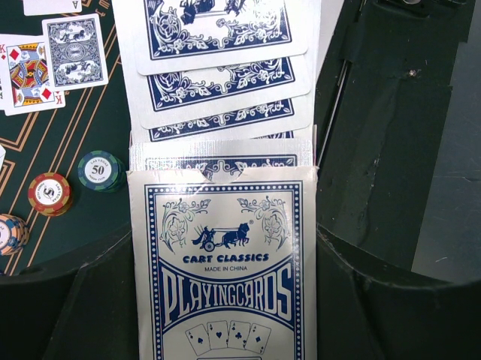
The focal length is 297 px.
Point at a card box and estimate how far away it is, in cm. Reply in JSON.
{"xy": [225, 284], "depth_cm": 10.2}
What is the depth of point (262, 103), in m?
0.10
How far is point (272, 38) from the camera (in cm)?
10.6
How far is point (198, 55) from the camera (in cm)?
10.4
